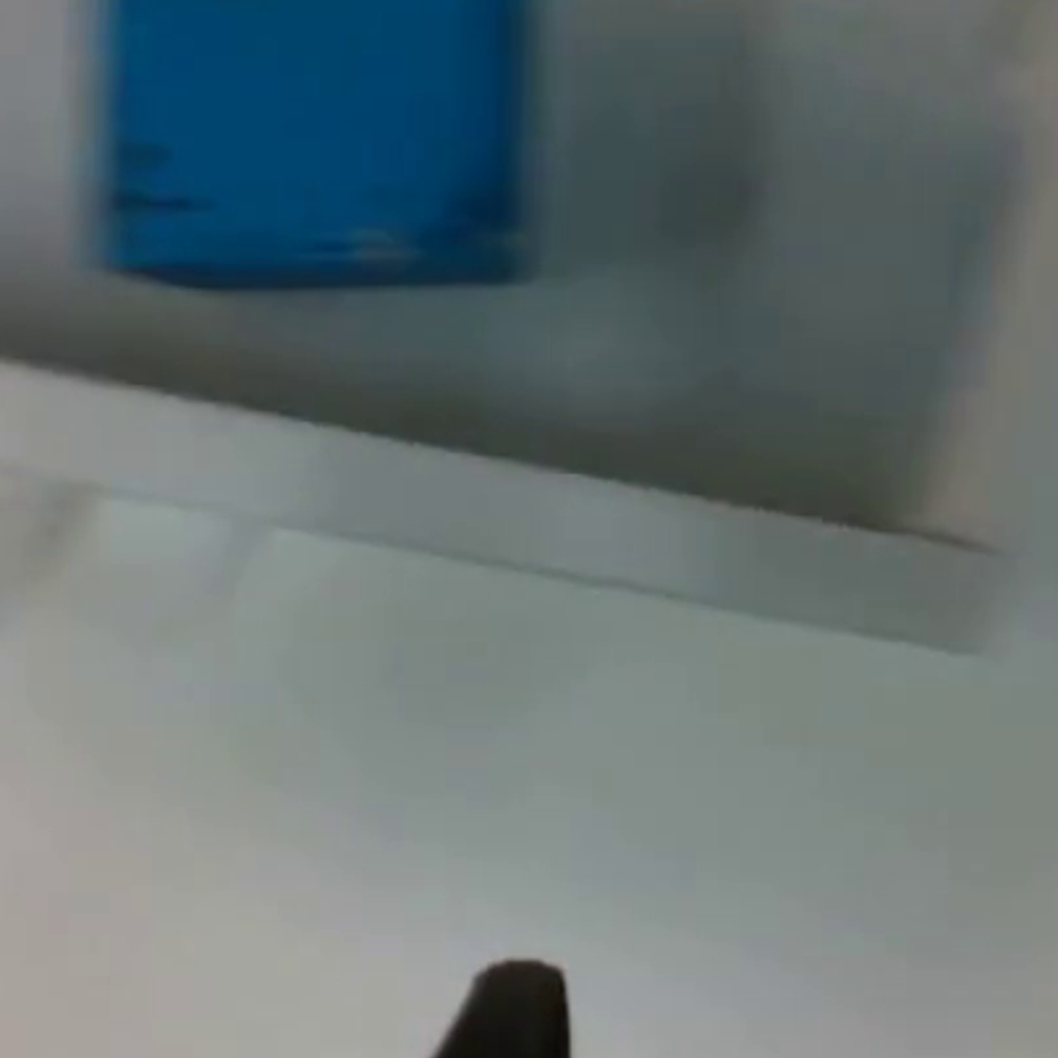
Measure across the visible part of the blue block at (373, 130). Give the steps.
Actual span ≈ 4.9 cm
Endpoints: (103, 130), (522, 130)
Span in pixels = 522 - 103 = 419 px
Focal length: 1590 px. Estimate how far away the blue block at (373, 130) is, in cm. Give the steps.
Depth = focal length × actual span / span in pixels = 1590 × 4.9 / 419 = 18.6 cm
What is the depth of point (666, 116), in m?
0.256
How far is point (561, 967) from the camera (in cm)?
25.4
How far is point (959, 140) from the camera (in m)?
0.257
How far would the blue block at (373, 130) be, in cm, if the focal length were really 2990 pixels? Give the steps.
Depth = focal length × actual span / span in pixels = 2990 × 4.9 / 419 = 35.0 cm
